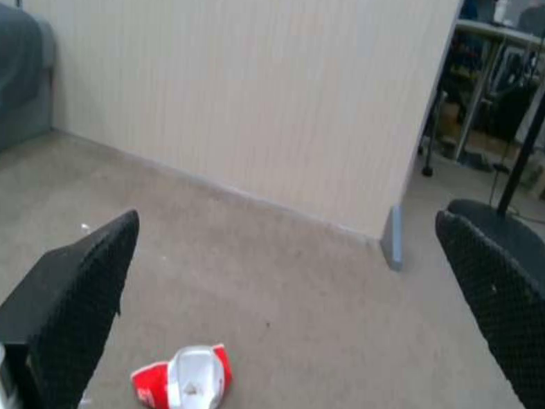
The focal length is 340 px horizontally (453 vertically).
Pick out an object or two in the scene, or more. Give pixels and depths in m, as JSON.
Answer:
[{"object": "cup", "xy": [185, 385], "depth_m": 0.495}]

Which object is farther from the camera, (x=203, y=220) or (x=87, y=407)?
(x=203, y=220)

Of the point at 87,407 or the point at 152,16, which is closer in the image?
the point at 87,407

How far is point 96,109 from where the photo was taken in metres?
1.201

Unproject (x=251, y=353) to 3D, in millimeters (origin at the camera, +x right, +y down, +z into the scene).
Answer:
(-43, 217, 646)

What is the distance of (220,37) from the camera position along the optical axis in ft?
3.516

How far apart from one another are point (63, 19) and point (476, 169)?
2.921 meters

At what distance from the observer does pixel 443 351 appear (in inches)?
31.80

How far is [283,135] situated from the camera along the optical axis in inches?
44.92

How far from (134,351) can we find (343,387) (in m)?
0.389

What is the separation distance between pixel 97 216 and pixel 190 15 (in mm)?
547

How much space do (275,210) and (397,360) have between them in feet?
1.833

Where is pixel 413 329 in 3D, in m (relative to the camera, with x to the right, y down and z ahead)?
(0.352, 0.236, 0.853)

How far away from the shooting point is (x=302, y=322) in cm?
76.3

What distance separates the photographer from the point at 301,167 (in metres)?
1.165

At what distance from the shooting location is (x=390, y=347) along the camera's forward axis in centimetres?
76.9

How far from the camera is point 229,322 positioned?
2.286 ft

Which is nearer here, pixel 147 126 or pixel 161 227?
pixel 161 227
